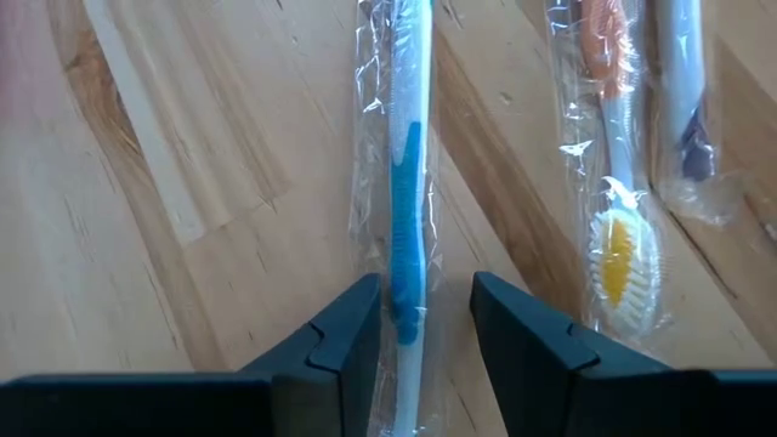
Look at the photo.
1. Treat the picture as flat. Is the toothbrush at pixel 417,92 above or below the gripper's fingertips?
above
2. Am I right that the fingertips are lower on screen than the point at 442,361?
no
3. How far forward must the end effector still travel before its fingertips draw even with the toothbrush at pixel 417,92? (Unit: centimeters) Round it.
about 2 centimetres
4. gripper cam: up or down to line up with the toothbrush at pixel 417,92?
up
